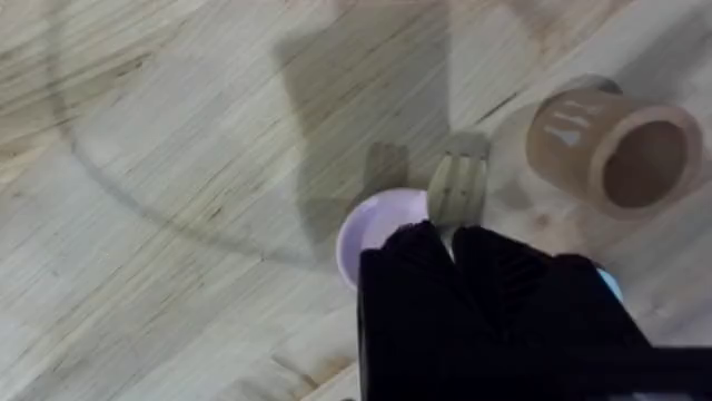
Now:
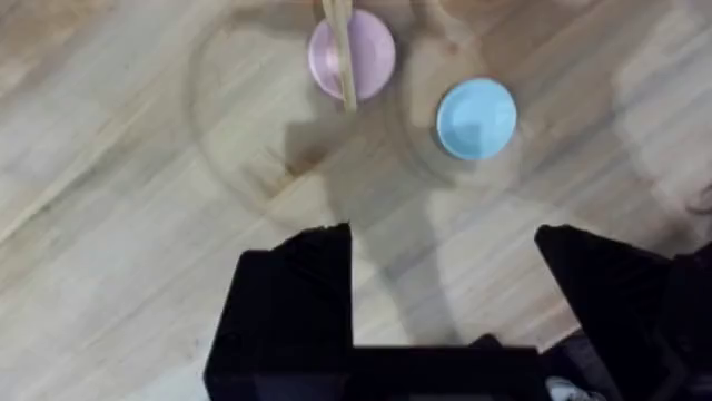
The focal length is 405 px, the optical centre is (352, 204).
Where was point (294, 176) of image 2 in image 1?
[313, 386]
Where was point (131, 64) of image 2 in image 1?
[63, 270]
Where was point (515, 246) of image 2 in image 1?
out of view
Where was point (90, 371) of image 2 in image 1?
out of view
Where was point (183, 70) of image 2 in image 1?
[144, 273]
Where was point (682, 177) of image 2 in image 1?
out of view
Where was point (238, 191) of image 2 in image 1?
out of view
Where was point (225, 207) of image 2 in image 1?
out of view
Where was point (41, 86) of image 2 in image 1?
out of view
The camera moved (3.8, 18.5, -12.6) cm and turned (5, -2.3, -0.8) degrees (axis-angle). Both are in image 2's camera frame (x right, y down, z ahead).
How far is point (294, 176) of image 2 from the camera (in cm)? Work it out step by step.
Same point in image 1: (313, 386)
Lens distortion: small
Corrected for the turn = (313, 386) rotated by (-5, 2.3, 0.8) degrees = (325, 429)
Disparity in y = 429 - 176 = 253 px
Pixels from centre = 429 - 204 = 225 px
Depth = (focal length * move down - pixels from centre * move ahead) / disparity = (405 * 18.5 - 225 * (-12.6)) / 253 = (7492.5 - (-2835)) / 253 = 10327.5 / 253 = 40.8 cm
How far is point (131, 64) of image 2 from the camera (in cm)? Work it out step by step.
Same point in image 1: (63, 270)
Lens distortion: small
Corrected for the turn = (63, 270) rotated by (-5, 2.3, 0.8) degrees = (81, 301)
Disparity in y = 301 - 64 = 237 px
Pixels from centre = 301 - 204 = 97 px
Depth = (focal length * move down - pixels from centre * move ahead) / disparity = (405 * 18.5 - 97 * (-12.6)) / 237 = (7492.5 - (-1222.2)) / 237 = 8714.7 / 237 = 36.8 cm
